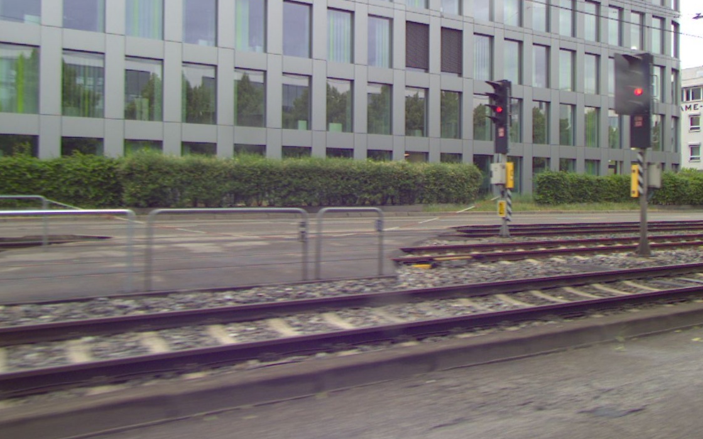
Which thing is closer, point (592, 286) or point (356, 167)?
point (592, 286)

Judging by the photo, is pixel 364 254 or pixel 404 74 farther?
pixel 404 74

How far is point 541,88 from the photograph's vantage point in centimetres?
3971

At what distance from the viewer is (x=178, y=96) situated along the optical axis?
27582 millimetres

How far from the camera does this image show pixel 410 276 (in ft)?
27.6

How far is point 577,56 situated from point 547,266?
35431 millimetres

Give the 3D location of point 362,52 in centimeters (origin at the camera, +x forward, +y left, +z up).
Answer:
(3248, -57, 855)

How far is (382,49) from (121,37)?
13.9 meters

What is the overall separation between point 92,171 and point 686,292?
18904mm

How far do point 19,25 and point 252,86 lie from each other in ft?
130

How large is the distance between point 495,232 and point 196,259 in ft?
27.5

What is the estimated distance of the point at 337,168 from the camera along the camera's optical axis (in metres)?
24.1

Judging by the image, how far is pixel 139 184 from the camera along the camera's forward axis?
67.6 ft

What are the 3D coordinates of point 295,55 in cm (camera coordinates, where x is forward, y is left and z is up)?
(3049, 280, 790)

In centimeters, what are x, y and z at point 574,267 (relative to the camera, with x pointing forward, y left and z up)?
(933, -331, -68)

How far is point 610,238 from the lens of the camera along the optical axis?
43.4 feet

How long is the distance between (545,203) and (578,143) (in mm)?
13789

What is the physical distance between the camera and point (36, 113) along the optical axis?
80.7 feet

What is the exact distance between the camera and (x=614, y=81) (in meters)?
11.5

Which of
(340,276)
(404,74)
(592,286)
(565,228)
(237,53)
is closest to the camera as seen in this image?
(340,276)

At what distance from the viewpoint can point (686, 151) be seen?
2639 inches

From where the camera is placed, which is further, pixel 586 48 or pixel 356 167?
pixel 586 48

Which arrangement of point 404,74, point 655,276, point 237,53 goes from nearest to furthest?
1. point 655,276
2. point 237,53
3. point 404,74
